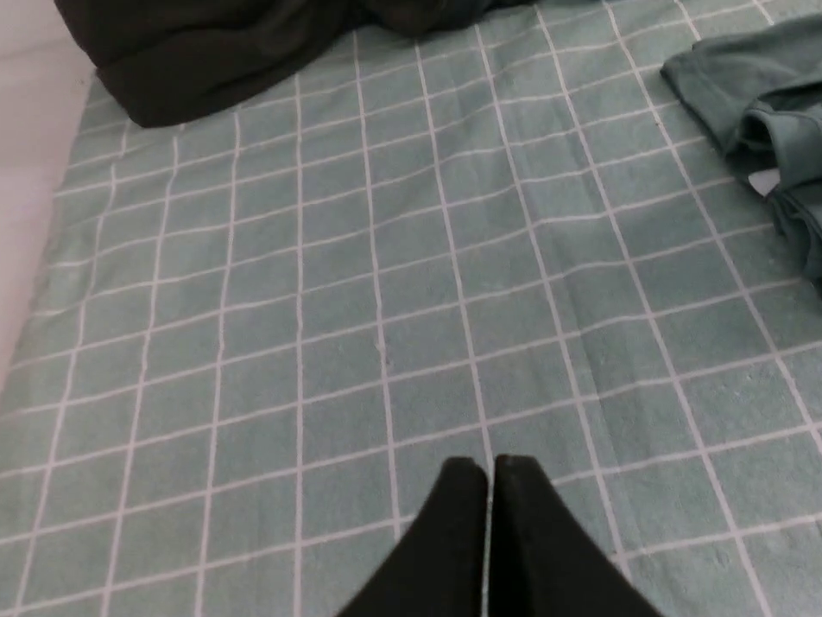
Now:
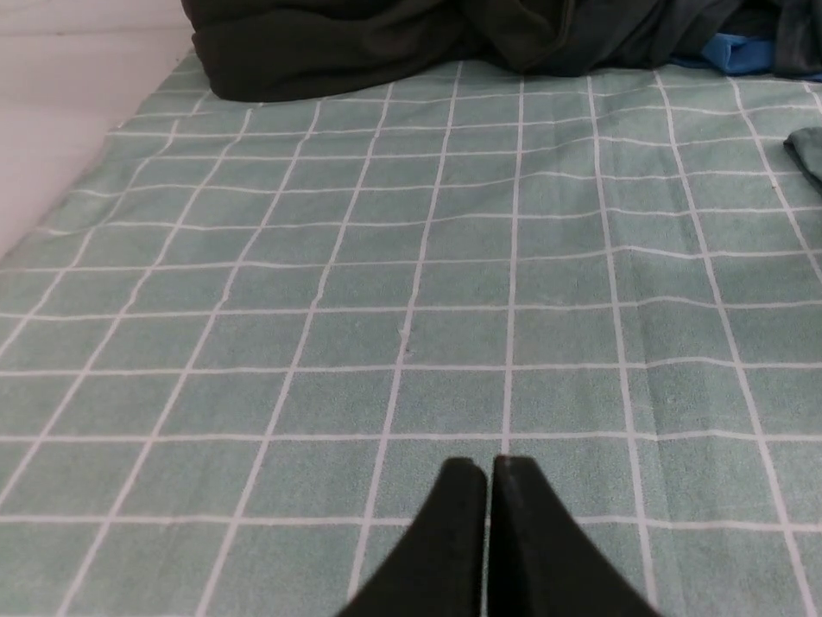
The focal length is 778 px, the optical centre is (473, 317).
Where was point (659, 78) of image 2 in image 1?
[540, 14]
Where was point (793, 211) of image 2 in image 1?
[676, 147]
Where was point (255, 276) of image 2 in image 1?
[240, 319]
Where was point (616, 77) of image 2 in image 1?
[501, 21]
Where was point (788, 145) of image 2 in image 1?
[664, 75]
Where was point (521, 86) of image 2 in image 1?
[416, 52]
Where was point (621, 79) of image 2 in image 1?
[506, 22]
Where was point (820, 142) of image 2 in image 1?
[690, 67]
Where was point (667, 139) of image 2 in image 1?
[558, 88]
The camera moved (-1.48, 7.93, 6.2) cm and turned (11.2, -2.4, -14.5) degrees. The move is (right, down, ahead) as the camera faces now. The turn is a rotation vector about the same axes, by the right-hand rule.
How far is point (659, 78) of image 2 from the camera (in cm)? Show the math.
Match in image 1: (540, 14)
Lens distortion: small
With the camera's turn undone = (540, 14) rotated by (-11.2, 2.4, 14.5) degrees = (620, 205)
Disparity in y = 205 - 78 = 127 px
Pixels from centre = 205 - 317 = -112 px
Depth = (focal length * move down - pixels from centre * move ahead) / disparity = (778 * 7.93 - (-112) * 6.2) / 127 = (6169.54 - (-694.4)) / 127 = 6863.94 / 127 = 54.0 cm
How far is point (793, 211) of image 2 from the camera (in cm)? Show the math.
Match in image 1: (676, 147)
Lens distortion: small
With the camera's turn undone = (676, 147) rotated by (-11.2, 2.4, 14.5) degrees = (724, 359)
Disparity in y = 359 - 211 = 148 px
Pixels from centre = 359 - 317 = 42 px
Depth = (focal length * move down - pixels from centre * move ahead) / disparity = (778 * 7.93 - 42 * 6.2) / 148 = (6169.54 - 260.4) / 148 = 5909.14 / 148 = 39.9 cm
